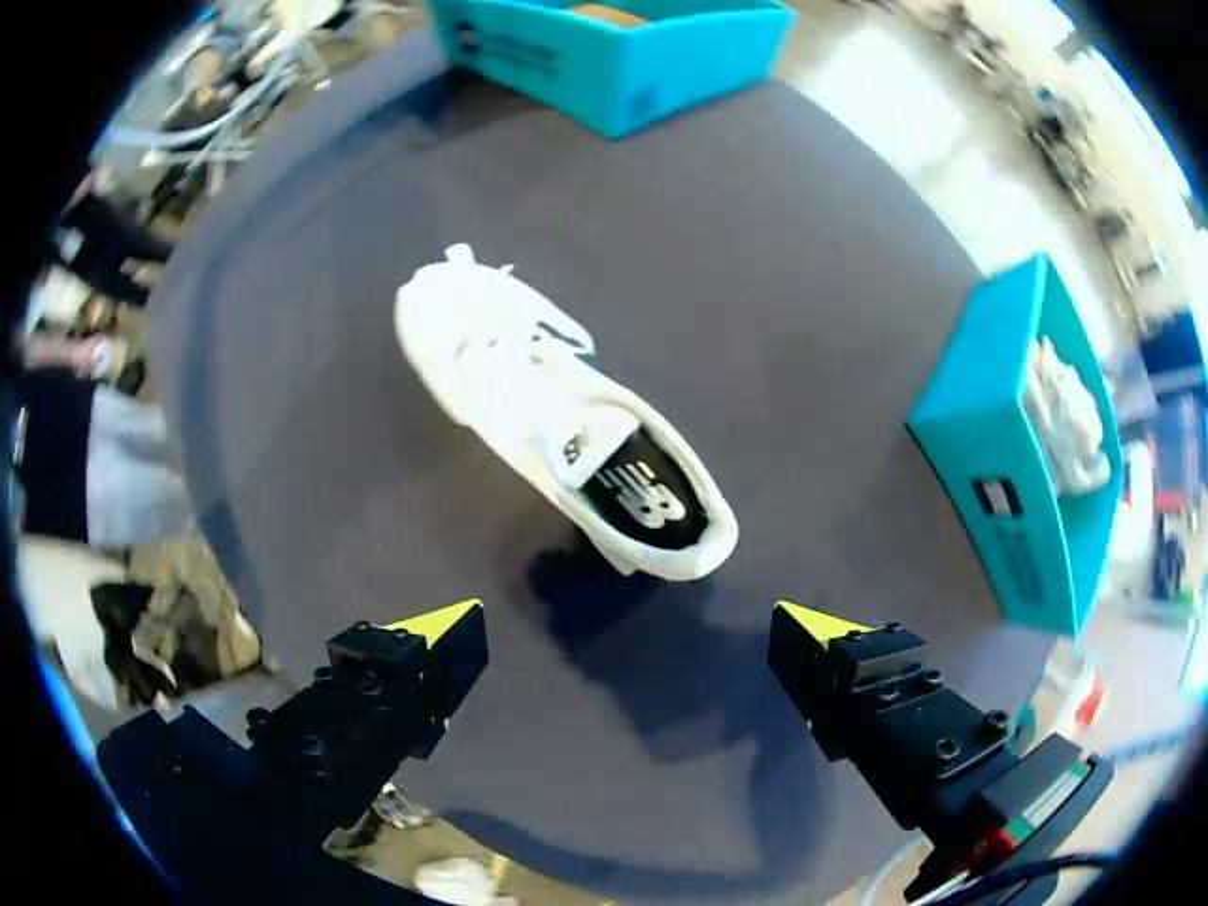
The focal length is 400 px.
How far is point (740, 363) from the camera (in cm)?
31.1
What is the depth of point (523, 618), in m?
0.29
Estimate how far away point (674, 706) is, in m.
0.29
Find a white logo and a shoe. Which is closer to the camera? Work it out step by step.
White logo: pixel (648, 501), depth ≈ 26.0 cm
Shoe: pixel (497, 353), depth ≈ 20.6 cm
Depths: 20.6 < 26.0
Answer: shoe
